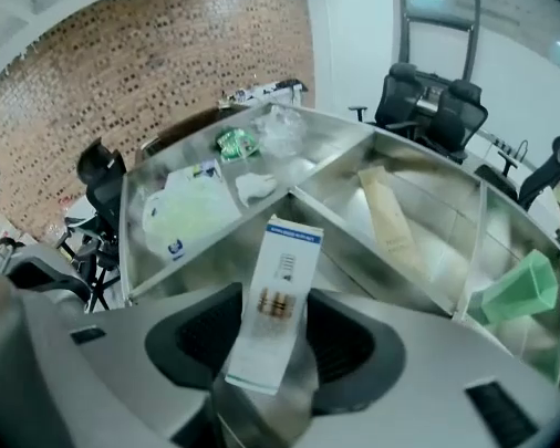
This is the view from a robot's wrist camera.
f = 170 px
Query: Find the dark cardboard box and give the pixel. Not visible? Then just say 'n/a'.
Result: n/a
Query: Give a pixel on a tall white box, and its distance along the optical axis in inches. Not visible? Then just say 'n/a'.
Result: x=278, y=297, 4 inches
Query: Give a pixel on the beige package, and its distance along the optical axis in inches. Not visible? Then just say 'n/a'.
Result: x=386, y=211, 9 inches
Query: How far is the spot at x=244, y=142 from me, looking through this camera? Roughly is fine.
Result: About 15 inches.
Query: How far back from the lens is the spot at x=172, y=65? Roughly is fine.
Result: It's about 43 inches away.
